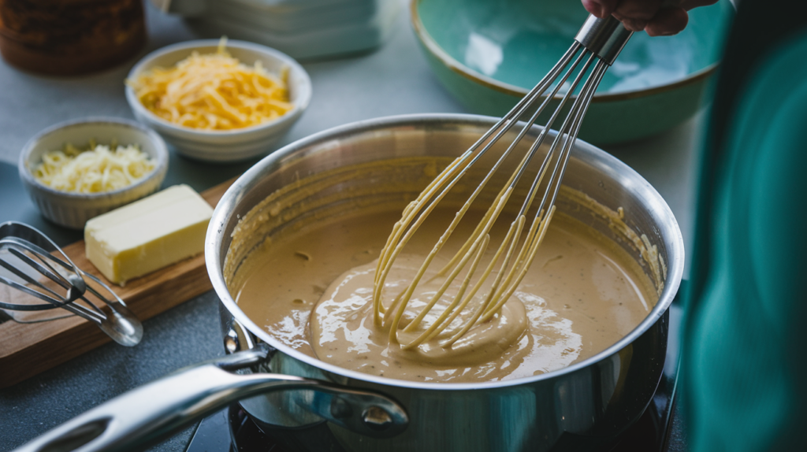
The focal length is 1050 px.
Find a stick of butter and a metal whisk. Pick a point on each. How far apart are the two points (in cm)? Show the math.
Stick of butter: at (146, 233), depth ≈ 52.1 cm
Metal whisk: at (508, 254), depth ≈ 42.6 cm
Difference across the image ≈ 17.0 cm
Depth difference = 52.1 - 42.6 = 9.5 cm
Straight-line distance = √(difference across the image² + depth difference²) = √(17.0² + 9.5²) = 19.5 cm
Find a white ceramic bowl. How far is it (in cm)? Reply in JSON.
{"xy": [224, 138], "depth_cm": 60.4}
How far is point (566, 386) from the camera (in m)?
0.375
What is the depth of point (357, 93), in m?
0.722
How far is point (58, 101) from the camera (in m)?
0.697
